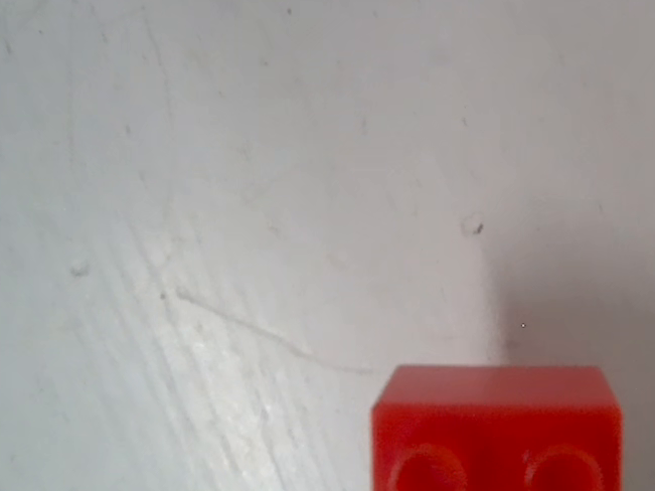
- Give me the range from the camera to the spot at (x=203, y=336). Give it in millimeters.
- roughly 137 mm
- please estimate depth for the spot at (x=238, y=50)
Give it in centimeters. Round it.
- roughly 13 cm
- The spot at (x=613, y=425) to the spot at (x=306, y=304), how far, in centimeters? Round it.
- roughly 7 cm
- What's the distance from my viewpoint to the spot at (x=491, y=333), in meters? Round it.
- roughly 0.12 m
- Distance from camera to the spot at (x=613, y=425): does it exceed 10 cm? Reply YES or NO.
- NO
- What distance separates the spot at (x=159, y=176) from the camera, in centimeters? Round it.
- roughly 14 cm
